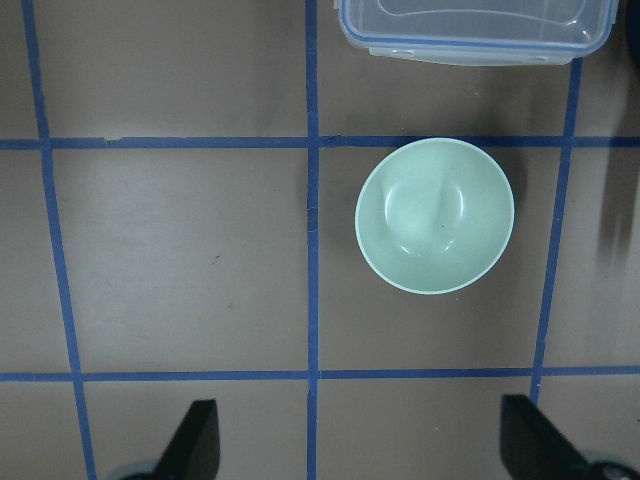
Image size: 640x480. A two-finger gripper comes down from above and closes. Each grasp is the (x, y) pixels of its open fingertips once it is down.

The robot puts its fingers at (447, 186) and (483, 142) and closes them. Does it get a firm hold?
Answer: Yes

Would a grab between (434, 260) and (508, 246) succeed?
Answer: No

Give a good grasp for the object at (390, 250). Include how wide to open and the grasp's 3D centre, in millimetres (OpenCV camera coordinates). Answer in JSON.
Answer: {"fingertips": [[437, 196], [526, 198]], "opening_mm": 81, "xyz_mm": [143, -38, 418]}

